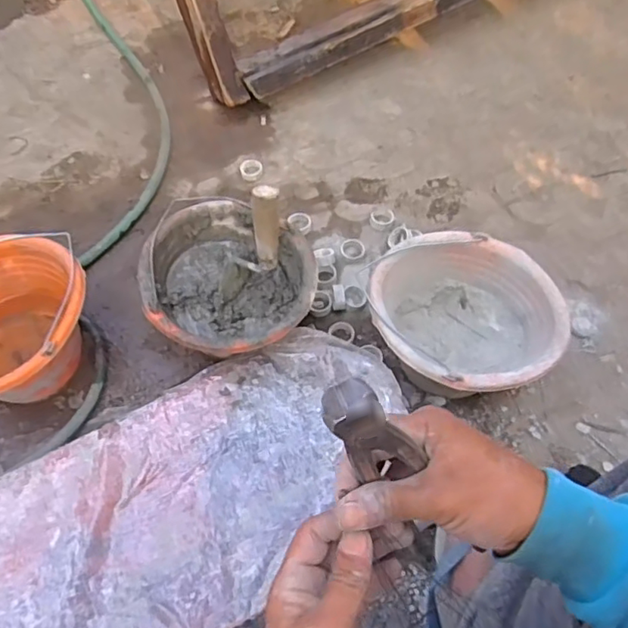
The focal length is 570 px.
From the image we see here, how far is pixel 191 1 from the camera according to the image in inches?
40.05

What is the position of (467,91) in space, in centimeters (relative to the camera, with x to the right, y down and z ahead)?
(33.8, -48.8, 124.9)

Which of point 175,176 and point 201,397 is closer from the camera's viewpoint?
point 201,397

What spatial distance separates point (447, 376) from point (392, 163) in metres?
0.56

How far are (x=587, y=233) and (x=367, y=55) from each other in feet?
2.15

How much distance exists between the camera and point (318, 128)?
3.862 ft

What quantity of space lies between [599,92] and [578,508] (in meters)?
1.24

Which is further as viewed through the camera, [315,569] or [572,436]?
[572,436]

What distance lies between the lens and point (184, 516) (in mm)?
731

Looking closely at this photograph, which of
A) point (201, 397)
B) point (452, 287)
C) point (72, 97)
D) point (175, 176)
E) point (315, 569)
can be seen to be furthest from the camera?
point (72, 97)

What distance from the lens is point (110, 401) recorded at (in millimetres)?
885

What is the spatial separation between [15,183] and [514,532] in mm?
1119

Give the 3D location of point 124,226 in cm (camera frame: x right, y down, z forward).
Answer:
(-34.3, -15.8, 102.9)

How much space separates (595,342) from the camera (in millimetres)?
930

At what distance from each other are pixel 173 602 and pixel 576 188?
1.00 meters

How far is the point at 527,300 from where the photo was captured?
829 mm

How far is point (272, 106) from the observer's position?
120.3cm

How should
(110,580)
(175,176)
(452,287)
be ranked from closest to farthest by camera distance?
(110,580), (452,287), (175,176)

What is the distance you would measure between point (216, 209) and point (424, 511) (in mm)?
655

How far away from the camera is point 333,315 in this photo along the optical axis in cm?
94.5

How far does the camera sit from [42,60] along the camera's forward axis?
50.46 inches

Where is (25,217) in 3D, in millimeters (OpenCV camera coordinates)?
(-539, -180, 1063)

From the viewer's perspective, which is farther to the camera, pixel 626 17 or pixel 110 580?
pixel 626 17
